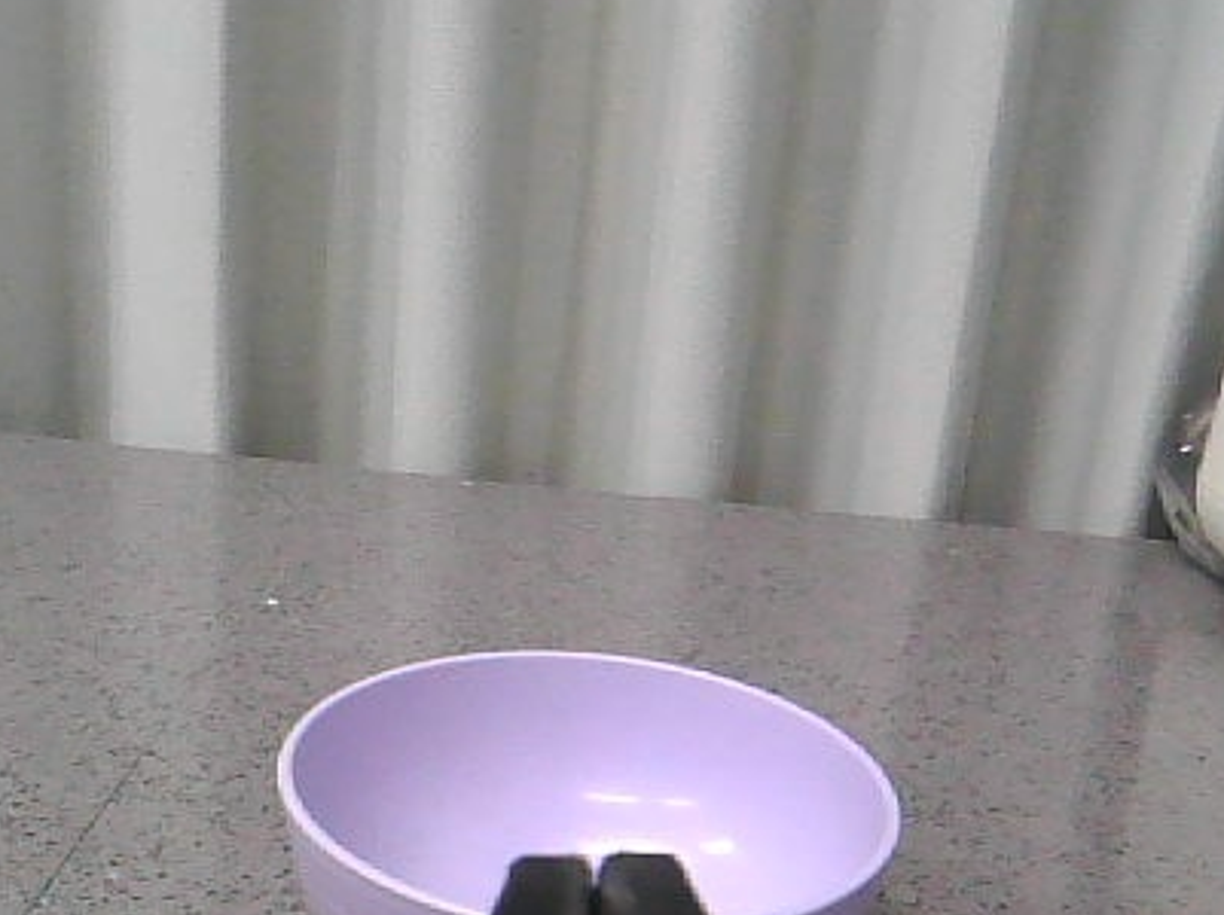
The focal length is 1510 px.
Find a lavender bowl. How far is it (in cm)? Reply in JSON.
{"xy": [441, 770], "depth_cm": 37.3}
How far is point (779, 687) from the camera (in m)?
0.539
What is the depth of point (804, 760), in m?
0.362
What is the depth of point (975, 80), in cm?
71.3
